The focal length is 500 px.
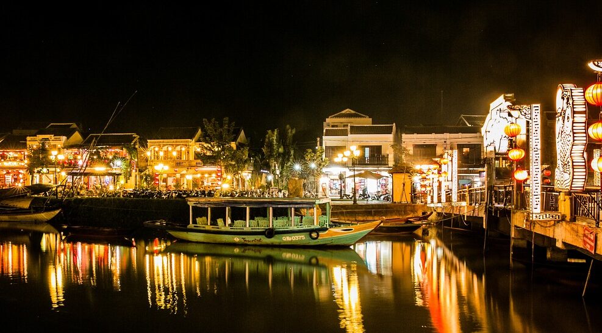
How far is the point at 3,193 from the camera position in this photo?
39781mm

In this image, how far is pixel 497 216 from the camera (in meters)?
19.6

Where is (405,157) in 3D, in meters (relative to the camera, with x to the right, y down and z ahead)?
(8.60, -0.73, 40.84)

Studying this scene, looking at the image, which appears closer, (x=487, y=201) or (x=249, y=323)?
(x=249, y=323)

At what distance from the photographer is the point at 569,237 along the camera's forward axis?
1285 centimetres

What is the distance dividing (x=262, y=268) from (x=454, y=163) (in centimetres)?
1273

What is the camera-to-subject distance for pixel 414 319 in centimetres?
1237

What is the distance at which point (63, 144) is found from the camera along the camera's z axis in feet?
163

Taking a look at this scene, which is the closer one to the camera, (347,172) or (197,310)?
(197,310)

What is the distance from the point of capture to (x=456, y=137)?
41.7m

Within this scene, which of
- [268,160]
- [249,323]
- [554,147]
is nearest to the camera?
[249,323]

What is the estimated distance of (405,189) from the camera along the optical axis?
35.8m

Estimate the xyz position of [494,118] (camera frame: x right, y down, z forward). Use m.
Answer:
(8.88, -2.22, 22.67)

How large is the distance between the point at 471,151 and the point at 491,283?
88.1ft

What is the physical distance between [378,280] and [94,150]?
126 ft

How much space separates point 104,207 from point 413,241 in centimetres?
2136

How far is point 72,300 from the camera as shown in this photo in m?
14.7

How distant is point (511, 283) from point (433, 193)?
1595cm

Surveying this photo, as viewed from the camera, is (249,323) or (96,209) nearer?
(249,323)

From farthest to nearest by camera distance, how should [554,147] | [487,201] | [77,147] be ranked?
1. [77,147]
2. [554,147]
3. [487,201]

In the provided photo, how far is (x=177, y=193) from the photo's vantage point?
36.2m

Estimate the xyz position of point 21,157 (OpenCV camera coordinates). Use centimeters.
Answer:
(-2885, -97, 5103)

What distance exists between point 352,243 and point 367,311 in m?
10.4
